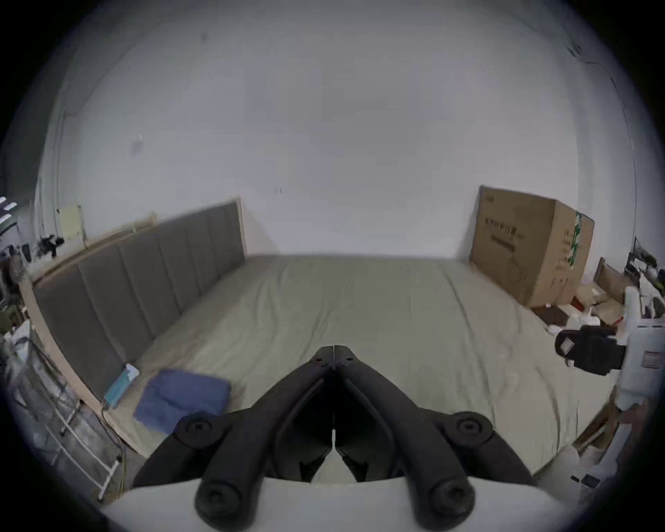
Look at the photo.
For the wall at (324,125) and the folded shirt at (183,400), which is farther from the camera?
the wall
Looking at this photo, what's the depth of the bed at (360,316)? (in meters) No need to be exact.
Depth: 0.66 m.
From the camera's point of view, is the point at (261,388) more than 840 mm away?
No.
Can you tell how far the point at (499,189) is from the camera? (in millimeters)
832 mm or so.
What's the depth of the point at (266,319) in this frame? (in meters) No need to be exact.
Roughly 0.65 m from the viewpoint.
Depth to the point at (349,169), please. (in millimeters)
Depth: 1005 mm.
